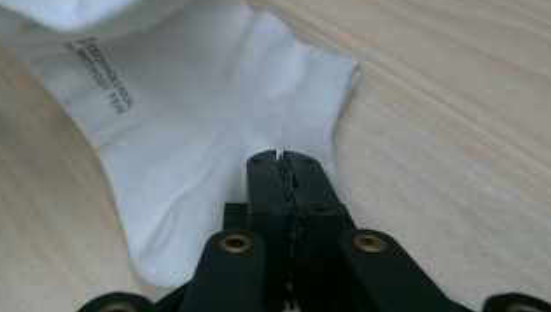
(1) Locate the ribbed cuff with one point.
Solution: (319, 102)
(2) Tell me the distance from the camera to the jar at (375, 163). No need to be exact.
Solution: The camera can't see the jar from here.
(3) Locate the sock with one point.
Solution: (165, 99)
